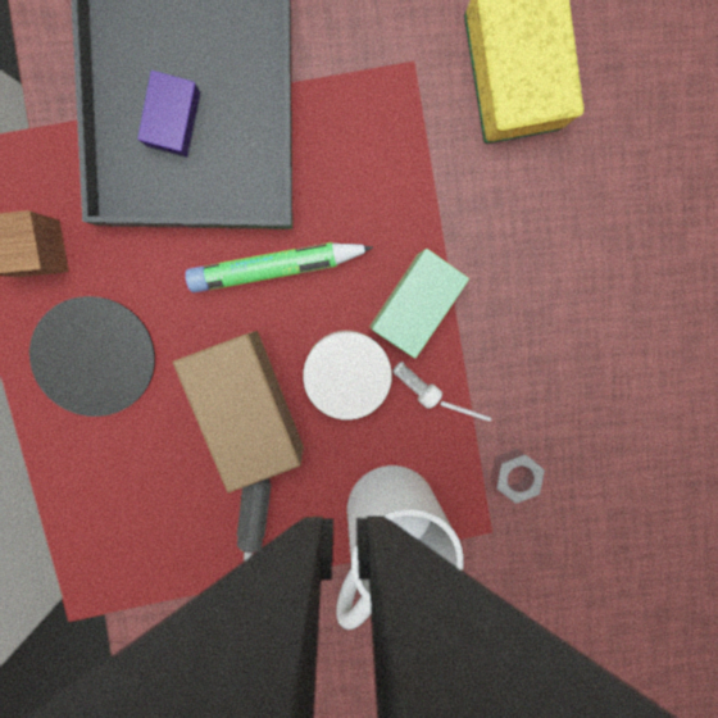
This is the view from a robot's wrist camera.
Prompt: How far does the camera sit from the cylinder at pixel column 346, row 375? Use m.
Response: Looks like 0.344 m.

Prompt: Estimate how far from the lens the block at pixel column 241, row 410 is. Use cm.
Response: That's 32.2 cm.

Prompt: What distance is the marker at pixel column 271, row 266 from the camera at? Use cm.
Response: 34.3 cm or so.

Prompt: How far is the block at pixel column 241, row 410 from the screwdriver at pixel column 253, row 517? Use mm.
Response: About 88 mm apart.

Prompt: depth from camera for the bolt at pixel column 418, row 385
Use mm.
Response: Roughly 362 mm.

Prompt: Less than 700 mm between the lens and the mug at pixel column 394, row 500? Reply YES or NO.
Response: YES

